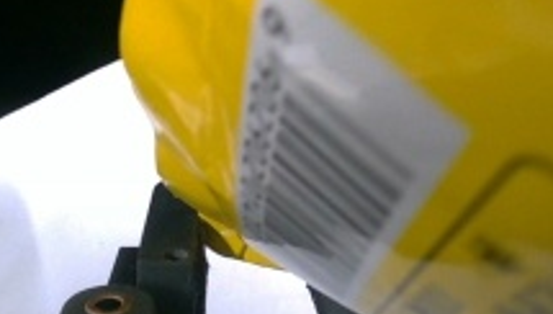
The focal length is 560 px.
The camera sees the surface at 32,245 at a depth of 11 inches.
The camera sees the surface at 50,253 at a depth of 11 inches.
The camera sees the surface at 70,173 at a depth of 13 inches.
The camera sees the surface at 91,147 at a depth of 13 inches.
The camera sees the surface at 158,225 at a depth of 4 inches.
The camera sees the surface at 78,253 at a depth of 11 inches.
